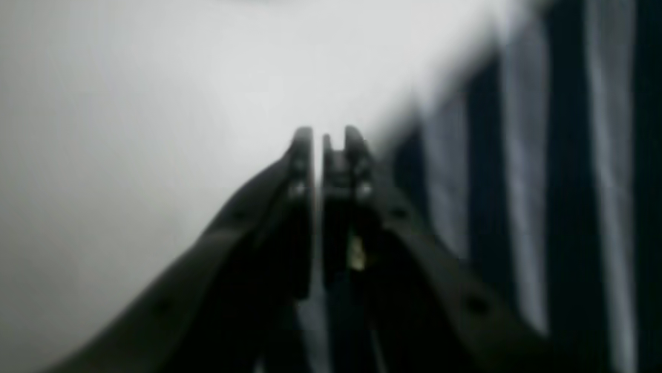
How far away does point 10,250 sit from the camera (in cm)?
19.8

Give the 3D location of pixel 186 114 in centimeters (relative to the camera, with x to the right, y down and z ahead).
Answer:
(-6.2, -3.1, 17.0)

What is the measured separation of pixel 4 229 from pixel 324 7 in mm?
189

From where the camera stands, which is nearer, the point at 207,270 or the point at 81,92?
the point at 207,270

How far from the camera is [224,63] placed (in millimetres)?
165

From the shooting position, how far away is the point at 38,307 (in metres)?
0.196

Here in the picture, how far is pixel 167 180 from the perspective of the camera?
0.174 metres

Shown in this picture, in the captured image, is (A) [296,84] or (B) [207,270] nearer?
(B) [207,270]

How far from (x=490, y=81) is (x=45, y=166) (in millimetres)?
202

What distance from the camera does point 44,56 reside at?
0.609ft

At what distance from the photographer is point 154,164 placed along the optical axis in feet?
0.574

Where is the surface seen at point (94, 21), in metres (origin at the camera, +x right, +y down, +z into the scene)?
(-0.108, -0.075, 0.178)

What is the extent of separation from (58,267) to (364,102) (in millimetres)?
164

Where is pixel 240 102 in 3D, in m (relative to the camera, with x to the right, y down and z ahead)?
(-0.038, -0.035, 0.165)

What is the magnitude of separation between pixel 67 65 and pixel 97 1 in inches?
1.29

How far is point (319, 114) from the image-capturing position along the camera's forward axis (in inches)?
6.21

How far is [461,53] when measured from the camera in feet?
0.491

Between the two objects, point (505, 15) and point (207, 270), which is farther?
point (505, 15)

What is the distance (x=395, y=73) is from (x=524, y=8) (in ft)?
0.173

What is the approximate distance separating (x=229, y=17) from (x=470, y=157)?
113 millimetres

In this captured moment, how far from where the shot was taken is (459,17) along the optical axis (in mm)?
146
